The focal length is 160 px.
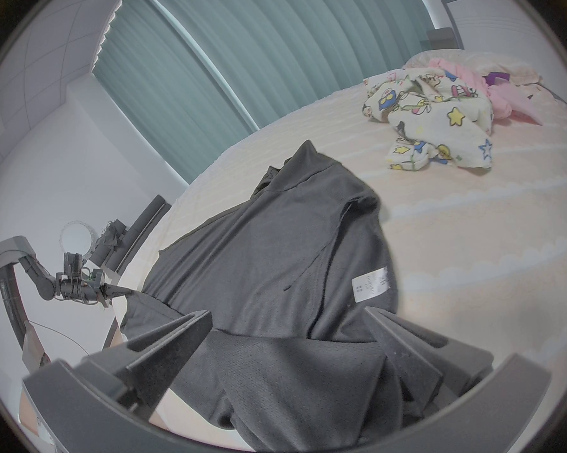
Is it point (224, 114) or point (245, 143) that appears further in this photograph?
point (224, 114)

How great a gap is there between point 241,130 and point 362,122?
1553 millimetres

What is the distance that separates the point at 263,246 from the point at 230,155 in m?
0.97

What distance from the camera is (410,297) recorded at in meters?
0.10

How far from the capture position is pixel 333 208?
192 millimetres

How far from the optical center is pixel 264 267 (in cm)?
19.5

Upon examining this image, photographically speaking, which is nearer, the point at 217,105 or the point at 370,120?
the point at 370,120

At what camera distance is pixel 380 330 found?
0.07 metres

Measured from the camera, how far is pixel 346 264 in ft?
0.46

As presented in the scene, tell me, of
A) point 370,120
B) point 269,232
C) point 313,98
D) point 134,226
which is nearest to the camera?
point 269,232

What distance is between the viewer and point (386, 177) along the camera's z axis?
188 mm

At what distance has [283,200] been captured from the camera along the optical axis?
26.8cm

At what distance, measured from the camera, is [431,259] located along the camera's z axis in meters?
0.10

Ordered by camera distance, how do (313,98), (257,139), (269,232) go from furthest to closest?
(313,98) > (257,139) > (269,232)

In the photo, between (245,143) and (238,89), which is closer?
(245,143)

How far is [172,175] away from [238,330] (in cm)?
273.9

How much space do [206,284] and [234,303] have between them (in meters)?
0.08

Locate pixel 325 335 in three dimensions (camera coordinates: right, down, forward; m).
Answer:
(0.031, 0.081, 0.106)

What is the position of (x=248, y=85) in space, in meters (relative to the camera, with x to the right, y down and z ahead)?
(-0.305, -1.248, 1.171)

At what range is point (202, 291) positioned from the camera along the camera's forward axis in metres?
0.23

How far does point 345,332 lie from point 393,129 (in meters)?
0.34

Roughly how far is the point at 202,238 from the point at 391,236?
13.51 inches

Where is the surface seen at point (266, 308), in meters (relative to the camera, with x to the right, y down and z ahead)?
(-0.017, 0.083, 0.155)
